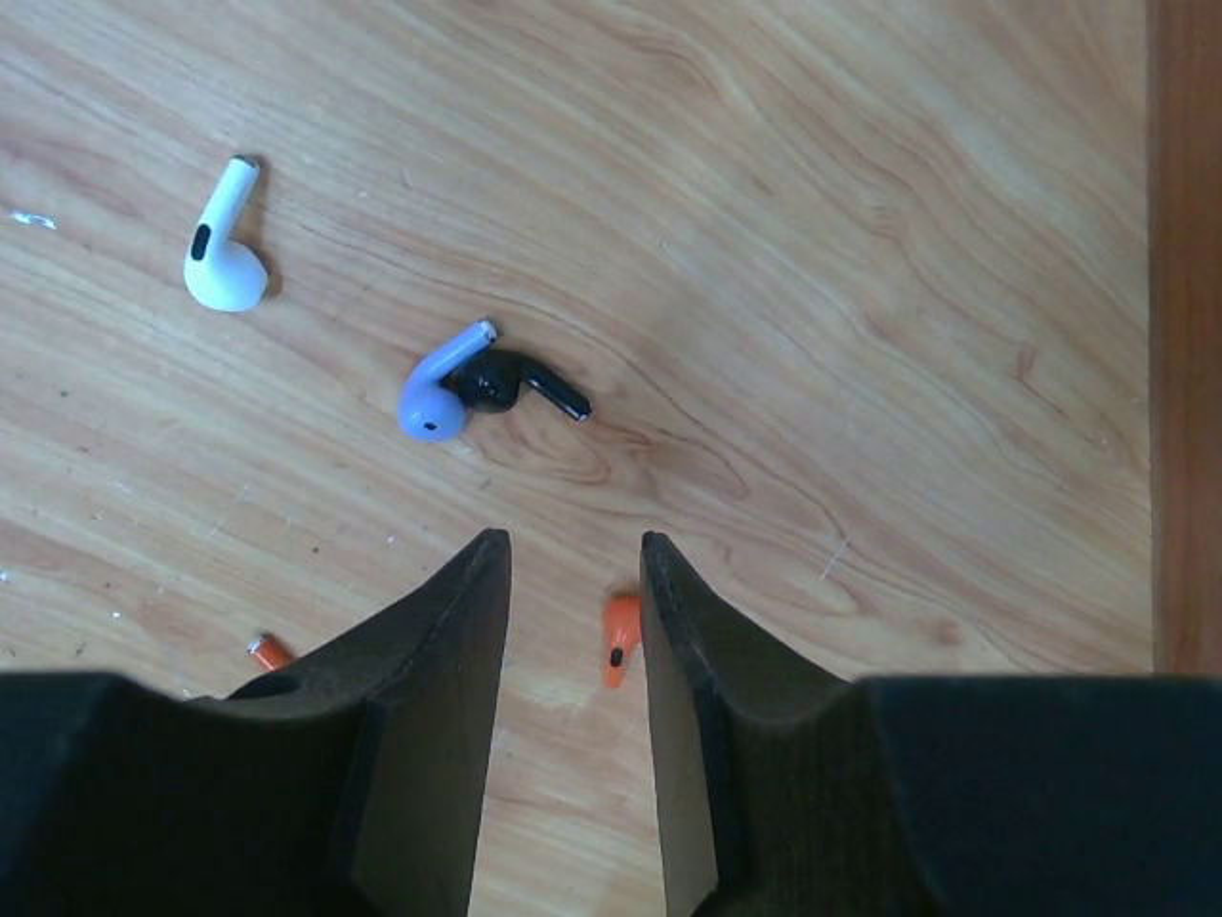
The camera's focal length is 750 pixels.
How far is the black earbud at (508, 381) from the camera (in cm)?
18.3
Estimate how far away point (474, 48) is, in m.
0.15
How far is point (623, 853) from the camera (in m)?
0.25
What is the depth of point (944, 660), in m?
0.23
